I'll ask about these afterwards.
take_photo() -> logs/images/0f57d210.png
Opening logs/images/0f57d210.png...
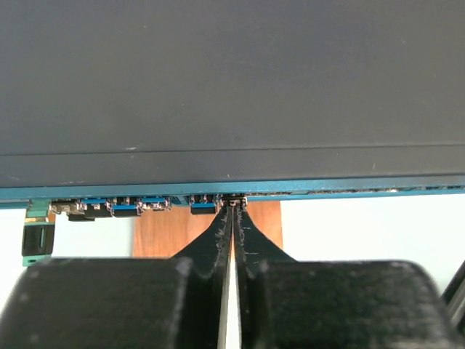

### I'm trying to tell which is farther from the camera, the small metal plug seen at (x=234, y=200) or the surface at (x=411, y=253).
The surface at (x=411, y=253)

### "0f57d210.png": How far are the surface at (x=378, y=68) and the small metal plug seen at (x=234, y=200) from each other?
113 mm

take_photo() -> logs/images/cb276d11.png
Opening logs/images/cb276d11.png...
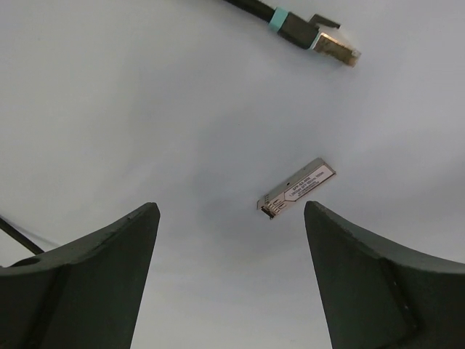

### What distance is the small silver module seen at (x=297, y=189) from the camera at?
187 mm

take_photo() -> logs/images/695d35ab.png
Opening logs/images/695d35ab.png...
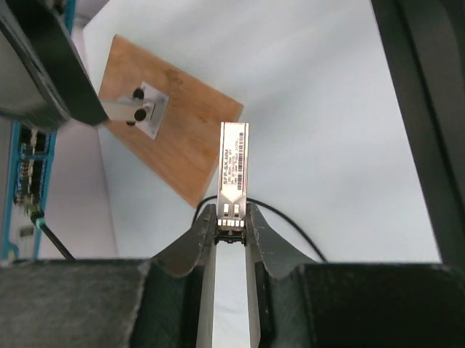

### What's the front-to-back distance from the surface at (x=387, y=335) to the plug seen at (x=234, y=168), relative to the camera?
111 mm

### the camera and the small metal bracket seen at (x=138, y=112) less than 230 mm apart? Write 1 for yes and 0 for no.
0

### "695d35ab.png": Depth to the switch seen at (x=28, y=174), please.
329 mm

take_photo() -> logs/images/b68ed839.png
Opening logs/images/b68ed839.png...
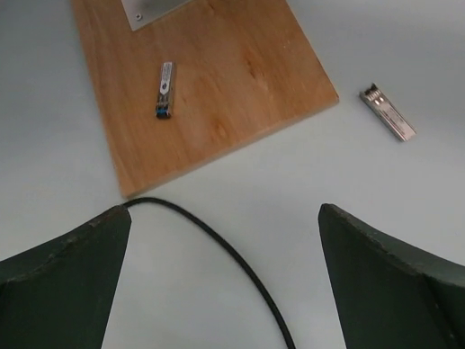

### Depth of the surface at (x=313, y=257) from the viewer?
299 mm

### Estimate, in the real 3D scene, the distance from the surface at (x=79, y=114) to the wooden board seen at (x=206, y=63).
152 mm

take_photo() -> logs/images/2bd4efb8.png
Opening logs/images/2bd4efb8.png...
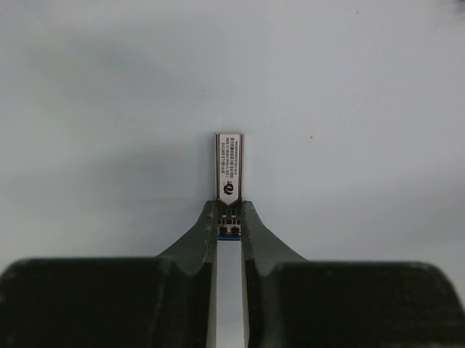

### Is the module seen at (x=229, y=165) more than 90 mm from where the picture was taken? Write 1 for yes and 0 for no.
1

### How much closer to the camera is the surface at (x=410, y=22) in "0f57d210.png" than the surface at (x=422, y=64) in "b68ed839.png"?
135 mm

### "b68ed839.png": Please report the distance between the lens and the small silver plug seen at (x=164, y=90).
343 mm

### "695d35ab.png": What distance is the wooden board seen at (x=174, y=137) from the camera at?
586 mm

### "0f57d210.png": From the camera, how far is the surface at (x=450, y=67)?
167 mm

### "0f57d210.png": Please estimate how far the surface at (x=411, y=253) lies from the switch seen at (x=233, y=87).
455 mm

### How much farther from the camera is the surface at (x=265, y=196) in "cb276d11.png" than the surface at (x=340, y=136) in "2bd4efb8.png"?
66 mm

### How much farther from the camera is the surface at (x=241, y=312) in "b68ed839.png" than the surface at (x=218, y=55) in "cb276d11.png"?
153 mm

